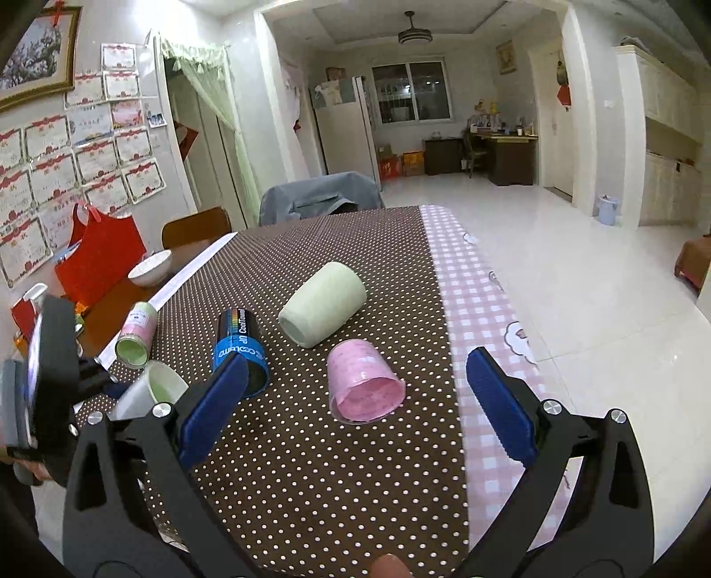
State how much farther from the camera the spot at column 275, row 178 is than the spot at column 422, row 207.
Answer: 5.2 feet.
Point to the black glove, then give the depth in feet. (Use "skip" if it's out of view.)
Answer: skip
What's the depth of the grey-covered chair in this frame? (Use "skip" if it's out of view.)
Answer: 3.4 feet.
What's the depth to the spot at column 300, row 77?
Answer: 9.3 feet.
